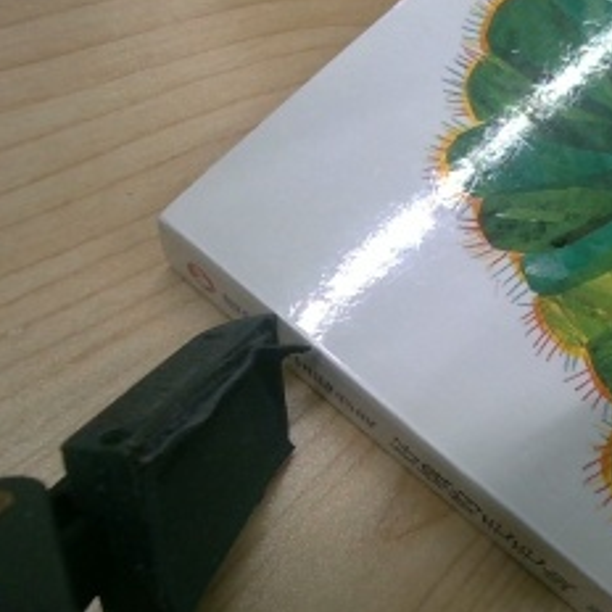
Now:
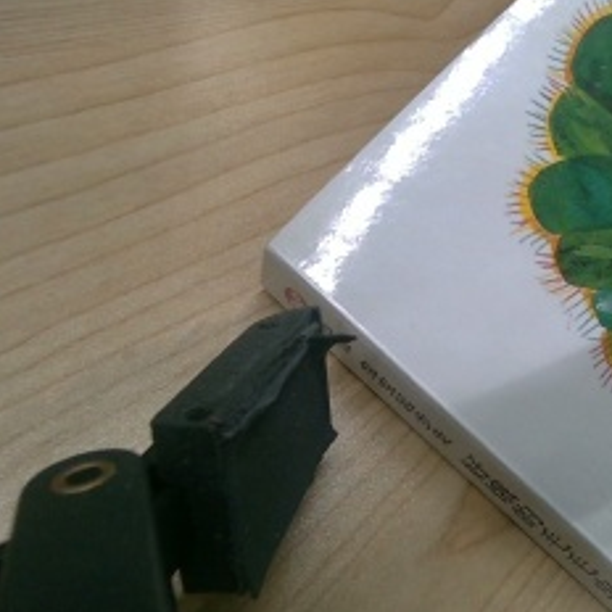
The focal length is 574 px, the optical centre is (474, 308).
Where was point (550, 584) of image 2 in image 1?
[502, 571]
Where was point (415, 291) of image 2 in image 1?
[335, 253]
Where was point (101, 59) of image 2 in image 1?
out of view
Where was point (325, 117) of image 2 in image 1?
[254, 77]
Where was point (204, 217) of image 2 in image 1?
[112, 187]
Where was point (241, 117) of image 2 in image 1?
[158, 80]
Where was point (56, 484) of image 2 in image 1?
on the gripper
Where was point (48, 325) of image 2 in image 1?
out of view
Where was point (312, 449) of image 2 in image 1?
on the gripper
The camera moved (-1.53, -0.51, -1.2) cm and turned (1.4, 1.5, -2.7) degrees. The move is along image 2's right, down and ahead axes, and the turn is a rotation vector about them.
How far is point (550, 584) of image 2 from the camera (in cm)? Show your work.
Same point in image 1: (502, 571)
Lens distortion: small
Corrected for the turn = (502, 571) rotated by (-1.4, -1.5, 2.7) degrees = (474, 589)
Shift in x = 474 - 550 = -76 px
Pixels from centre = 474 - 474 = 0 px
Depth = (focal length * move right - pixels from centre * move ahead) / shift = (574 * (-1.53) - 0 * (-1.2)) / (-76) = (-878.22 - 0) / (-76) = -878.22 / (-76) = 11.6 cm
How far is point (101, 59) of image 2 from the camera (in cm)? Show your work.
Same point in image 1: out of view, so can't triangulate
Depth ~ 13.3 cm
